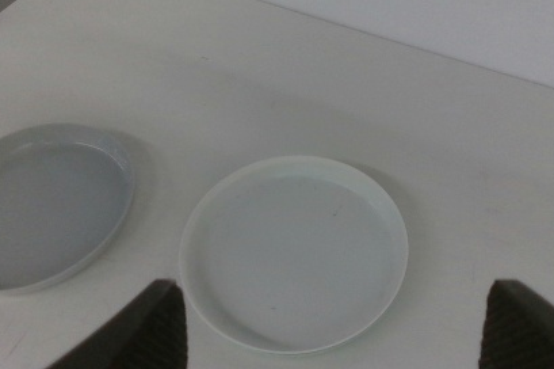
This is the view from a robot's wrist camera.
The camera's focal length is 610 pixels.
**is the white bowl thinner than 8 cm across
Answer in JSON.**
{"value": false}

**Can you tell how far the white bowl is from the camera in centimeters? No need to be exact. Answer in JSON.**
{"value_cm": 52}

